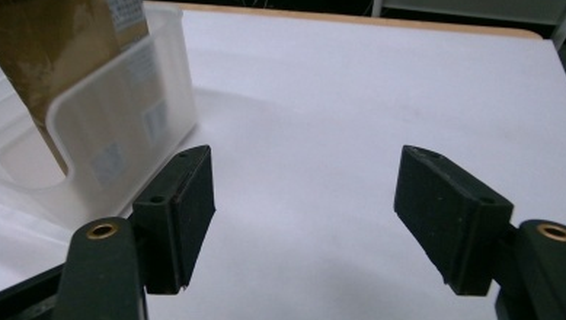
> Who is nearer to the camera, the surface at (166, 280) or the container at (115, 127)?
surface at (166, 280)
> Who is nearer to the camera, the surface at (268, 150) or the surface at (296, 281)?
surface at (296, 281)
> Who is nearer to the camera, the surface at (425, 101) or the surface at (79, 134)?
surface at (79, 134)
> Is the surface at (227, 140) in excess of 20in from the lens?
No
